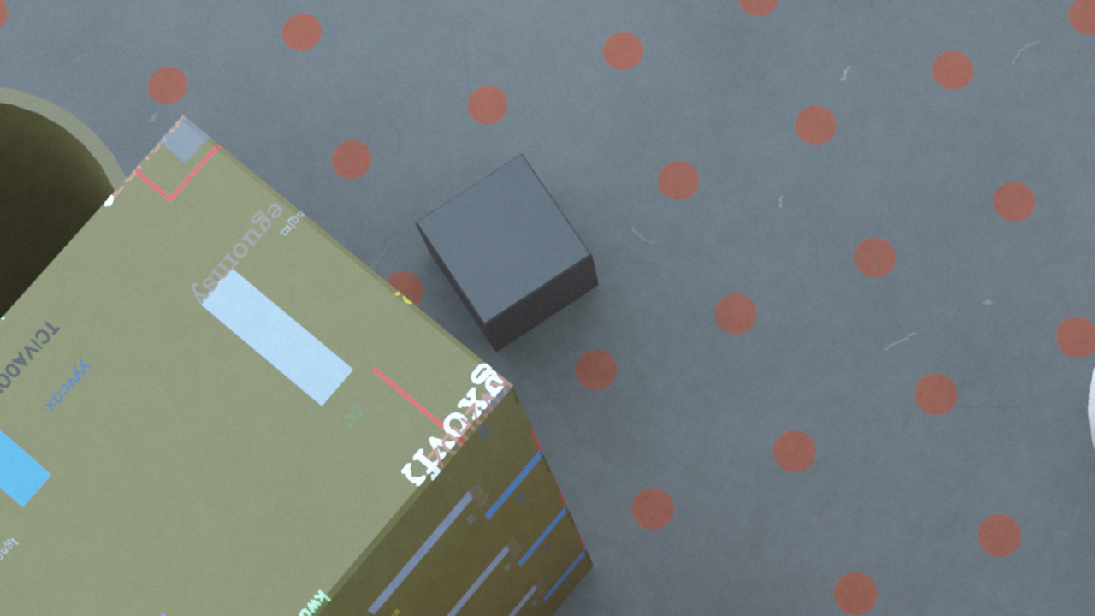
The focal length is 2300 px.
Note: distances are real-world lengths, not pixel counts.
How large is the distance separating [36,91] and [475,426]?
0.877ft

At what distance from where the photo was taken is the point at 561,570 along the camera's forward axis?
470mm

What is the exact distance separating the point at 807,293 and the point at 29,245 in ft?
0.568

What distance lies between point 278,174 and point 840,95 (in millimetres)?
131

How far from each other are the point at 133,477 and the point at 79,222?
0.191 meters

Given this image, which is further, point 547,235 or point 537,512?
point 547,235

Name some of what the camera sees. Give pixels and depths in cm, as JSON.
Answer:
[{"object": "cube", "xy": [509, 252], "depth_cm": 49.7}]

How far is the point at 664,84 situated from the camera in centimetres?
53.3

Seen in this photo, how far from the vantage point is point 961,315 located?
0.515 m

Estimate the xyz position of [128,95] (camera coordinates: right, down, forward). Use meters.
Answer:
(-0.099, -0.050, 0.542)

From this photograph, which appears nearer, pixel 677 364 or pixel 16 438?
pixel 16 438

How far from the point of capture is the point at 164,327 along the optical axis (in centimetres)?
31.6

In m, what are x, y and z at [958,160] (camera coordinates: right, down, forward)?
(0.094, -0.034, 0.524)

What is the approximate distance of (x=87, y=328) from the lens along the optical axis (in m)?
0.317

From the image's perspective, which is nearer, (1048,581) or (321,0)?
(1048,581)

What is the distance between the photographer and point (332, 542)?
12.12 inches

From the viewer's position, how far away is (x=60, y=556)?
310 mm

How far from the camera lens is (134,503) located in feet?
1.020
